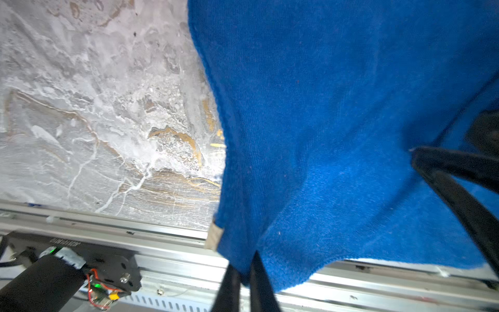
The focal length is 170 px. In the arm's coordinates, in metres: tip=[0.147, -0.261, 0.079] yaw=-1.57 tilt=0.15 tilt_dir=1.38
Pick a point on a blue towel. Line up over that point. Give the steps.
Blue towel: pixel (342, 82)
Going straight down, the gripper lands at: (254, 186)
Offset right in the picture ≈ 0.055 m
Offset up in the picture ≈ 0.080 m
Picture right, in the arm's axes = (cos(yaw), sin(yaw)) = (cos(-1.57), sin(-1.57)) = (0.001, -1.000)
Picture up, in the arm's axes = (-sin(yaw), cos(yaw)) = (1.000, 0.001)
Move = offset right × picture right + offset up × picture up = 0.055 × (0.001, -1.000) + 0.080 × (1.000, 0.001) = (0.080, -0.055) m
Goal = tip + move = (0.147, -0.261) + (0.080, -0.055) = (0.227, -0.316) m
Distance to move = √(0.080² + (-0.055)²) = 0.097 m
Lined up to begin with (within 0.02 m)? 0.097 ≥ 0.02, so no
